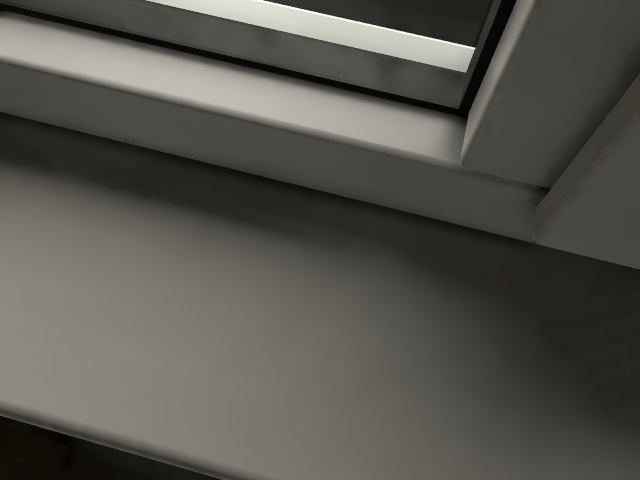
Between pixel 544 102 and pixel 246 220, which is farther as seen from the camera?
pixel 246 220

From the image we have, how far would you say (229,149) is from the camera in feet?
0.973

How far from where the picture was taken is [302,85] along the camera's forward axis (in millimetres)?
279

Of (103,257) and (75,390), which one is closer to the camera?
(75,390)

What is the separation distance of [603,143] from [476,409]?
0.131 meters

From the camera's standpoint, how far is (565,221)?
9.31 inches

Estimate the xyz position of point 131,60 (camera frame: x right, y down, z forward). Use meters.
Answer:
(-0.089, -0.085, 0.282)

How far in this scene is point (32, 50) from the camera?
11.12 inches

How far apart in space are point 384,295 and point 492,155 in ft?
0.280

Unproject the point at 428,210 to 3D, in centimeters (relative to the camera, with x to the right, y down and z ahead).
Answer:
(5.5, -1.5, 29.9)

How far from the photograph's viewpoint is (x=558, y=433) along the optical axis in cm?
26.5

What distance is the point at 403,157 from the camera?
0.266m

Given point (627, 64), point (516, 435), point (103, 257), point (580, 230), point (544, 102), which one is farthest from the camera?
point (103, 257)

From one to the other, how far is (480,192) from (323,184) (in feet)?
0.257

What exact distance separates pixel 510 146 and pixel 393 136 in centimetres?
5.3

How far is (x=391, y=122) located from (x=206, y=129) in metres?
0.088

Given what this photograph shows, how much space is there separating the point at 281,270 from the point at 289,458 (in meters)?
0.087

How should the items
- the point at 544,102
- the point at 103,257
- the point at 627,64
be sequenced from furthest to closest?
the point at 103,257 > the point at 544,102 > the point at 627,64

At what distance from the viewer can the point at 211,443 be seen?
0.258 metres

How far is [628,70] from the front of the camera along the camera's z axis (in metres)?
0.191

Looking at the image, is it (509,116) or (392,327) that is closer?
(509,116)

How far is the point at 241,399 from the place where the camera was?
0.266 m

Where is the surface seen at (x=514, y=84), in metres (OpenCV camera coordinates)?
(0.068, -0.055, 0.209)
